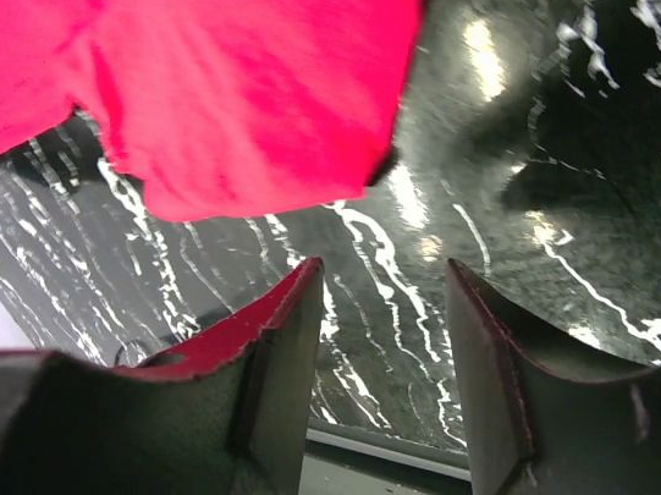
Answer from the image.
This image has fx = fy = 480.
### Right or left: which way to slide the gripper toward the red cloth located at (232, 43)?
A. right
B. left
B

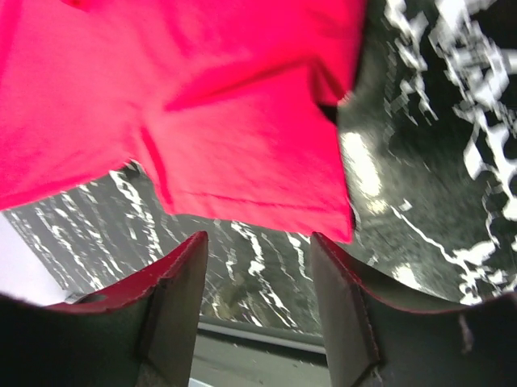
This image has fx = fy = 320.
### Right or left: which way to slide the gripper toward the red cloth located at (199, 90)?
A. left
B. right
A

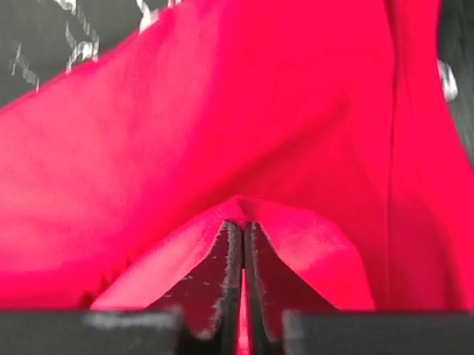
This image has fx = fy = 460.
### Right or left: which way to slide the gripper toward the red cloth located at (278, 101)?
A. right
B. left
A

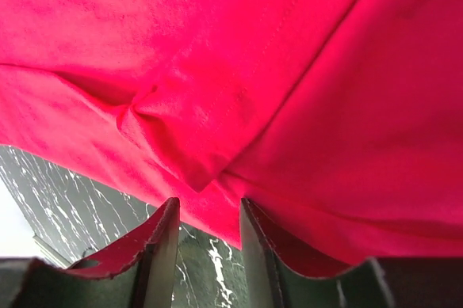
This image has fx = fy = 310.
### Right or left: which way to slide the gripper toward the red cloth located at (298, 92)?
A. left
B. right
B

